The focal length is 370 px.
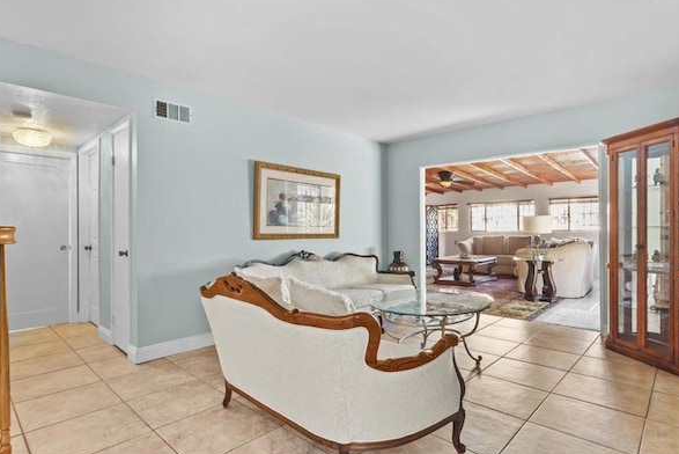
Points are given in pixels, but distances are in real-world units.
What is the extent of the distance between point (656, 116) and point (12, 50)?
215 inches

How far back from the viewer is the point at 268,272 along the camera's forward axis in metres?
3.75

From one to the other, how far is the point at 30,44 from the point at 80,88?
1.24 ft

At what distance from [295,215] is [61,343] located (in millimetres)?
2727

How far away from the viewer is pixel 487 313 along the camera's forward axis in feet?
16.2

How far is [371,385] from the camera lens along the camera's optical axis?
1.60 m

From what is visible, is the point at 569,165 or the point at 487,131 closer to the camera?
the point at 487,131

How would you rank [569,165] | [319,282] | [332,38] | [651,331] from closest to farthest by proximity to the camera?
[332,38] < [651,331] < [319,282] < [569,165]

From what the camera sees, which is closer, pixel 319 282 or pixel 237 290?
pixel 237 290

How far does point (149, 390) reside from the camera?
2660 millimetres

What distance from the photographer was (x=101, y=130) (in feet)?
12.7

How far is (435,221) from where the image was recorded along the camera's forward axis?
10.9 metres

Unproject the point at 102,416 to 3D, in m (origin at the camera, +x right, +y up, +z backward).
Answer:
(-1.48, -1.18, -2.31)

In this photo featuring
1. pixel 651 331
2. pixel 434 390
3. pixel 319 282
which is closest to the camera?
pixel 434 390

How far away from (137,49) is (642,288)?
4.54 metres

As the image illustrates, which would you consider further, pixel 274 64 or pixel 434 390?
pixel 274 64

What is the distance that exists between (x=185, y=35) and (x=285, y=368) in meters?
2.29

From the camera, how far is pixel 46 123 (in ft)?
11.7

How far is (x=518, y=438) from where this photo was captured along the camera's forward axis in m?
2.00

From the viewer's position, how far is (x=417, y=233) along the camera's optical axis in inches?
217

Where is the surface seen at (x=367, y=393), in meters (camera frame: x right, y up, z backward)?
(0.12, -0.72, -1.60)

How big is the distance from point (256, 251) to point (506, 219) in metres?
7.84

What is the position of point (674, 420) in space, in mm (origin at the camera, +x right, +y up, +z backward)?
(1976, -1143, -2148)
